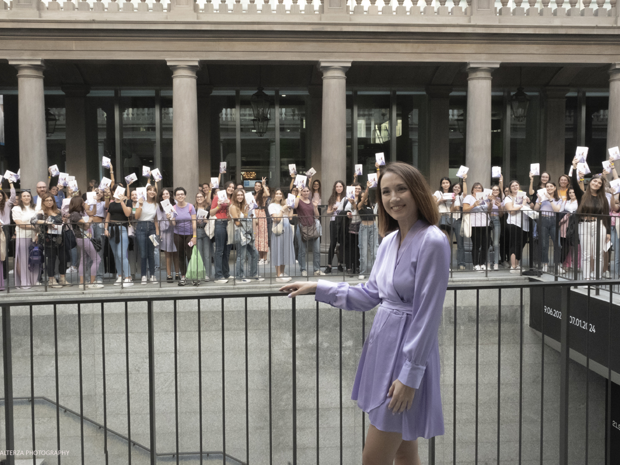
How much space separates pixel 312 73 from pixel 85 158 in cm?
794

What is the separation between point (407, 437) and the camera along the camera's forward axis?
3.08 meters

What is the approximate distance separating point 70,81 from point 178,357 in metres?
11.8

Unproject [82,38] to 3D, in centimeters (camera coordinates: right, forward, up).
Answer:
(-581, 1534, 496)

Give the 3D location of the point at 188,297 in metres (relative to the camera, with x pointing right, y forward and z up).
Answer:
(-0.83, 4.10, -0.44)

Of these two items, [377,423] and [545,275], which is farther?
[545,275]

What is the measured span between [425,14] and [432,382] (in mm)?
14904

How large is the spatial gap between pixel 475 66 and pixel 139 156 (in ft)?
36.4

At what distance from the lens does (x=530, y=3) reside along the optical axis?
16370 millimetres

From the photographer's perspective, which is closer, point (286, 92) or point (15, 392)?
point (15, 392)

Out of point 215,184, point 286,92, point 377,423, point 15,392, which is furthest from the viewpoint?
point 286,92

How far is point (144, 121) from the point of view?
20.2m

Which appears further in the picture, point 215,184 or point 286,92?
point 286,92

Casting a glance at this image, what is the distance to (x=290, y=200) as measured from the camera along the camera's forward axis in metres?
12.3

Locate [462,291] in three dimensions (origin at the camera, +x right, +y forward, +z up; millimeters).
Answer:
(3045, 12038, -1175)

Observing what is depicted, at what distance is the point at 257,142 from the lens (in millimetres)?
20526

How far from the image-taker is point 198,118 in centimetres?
2007

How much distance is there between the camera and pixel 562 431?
177 inches

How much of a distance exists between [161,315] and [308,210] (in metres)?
3.67

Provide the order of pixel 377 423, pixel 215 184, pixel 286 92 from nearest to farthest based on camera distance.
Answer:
pixel 377 423 < pixel 215 184 < pixel 286 92

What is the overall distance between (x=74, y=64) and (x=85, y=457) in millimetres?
11450

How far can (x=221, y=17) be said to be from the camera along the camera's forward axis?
50.7ft

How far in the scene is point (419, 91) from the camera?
20.9 meters
